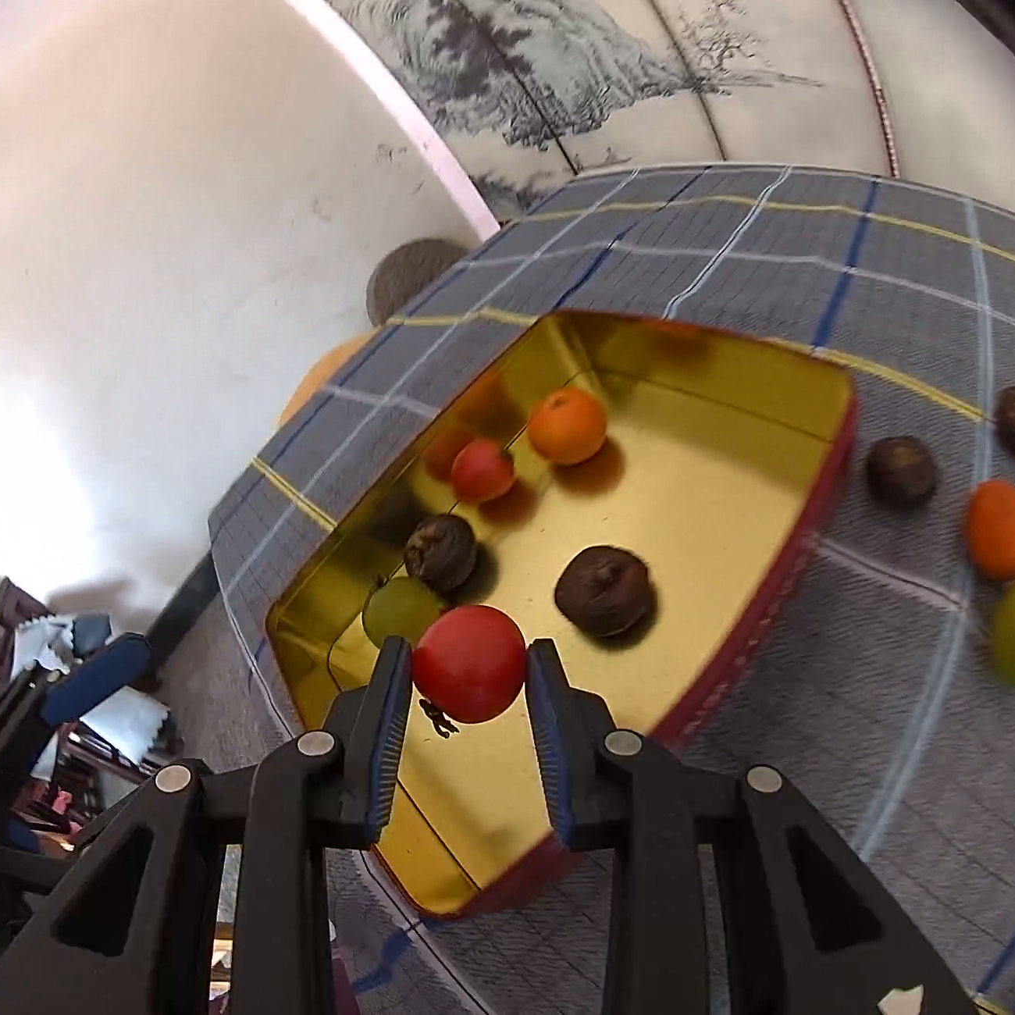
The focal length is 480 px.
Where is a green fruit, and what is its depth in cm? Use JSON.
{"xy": [402, 607], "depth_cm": 20.8}
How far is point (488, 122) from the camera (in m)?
1.089
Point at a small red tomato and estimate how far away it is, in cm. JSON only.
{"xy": [471, 657], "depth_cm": 11.5}
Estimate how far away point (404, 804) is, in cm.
17.7
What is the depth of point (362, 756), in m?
0.078
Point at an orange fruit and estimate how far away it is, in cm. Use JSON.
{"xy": [568, 428], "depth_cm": 22.1}
